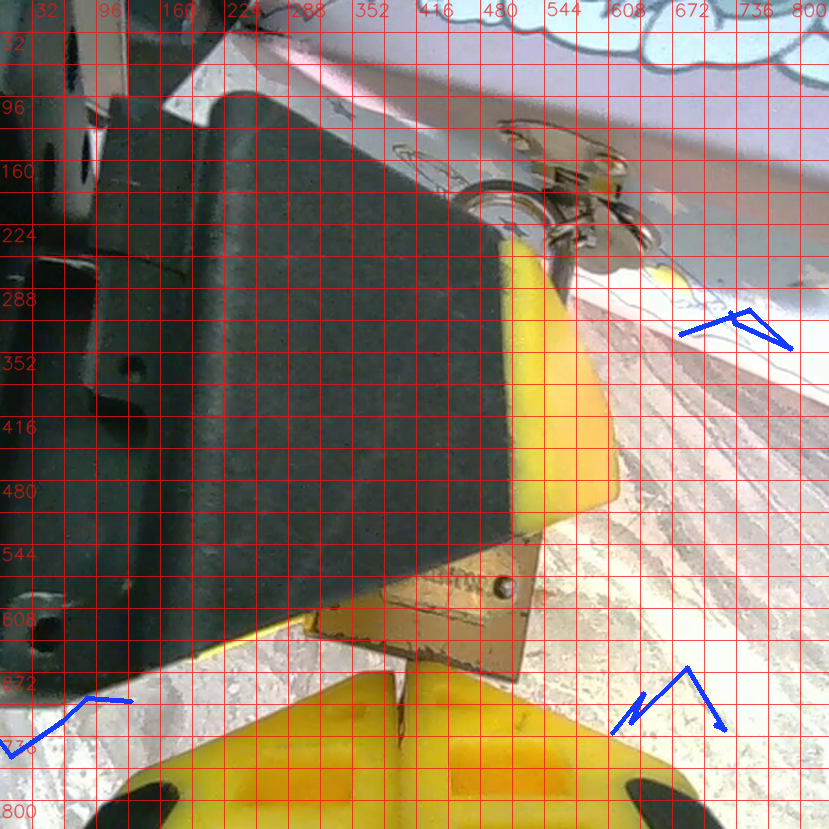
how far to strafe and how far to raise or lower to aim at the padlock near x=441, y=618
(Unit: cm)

You'd go 0cm right and 1cm up.

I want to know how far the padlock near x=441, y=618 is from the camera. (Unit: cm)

I'd estimate 9cm.

